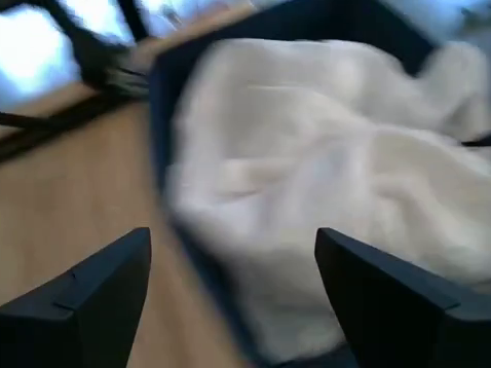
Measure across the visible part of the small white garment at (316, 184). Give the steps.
Real span ≈ 27.9 cm
Endpoints: (185, 223), (481, 136)
Span in pixels = √((481 − 185)² + (223 − 136)²) = 309 px
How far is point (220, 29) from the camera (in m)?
0.446
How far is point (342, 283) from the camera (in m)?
0.093
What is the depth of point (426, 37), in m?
0.316
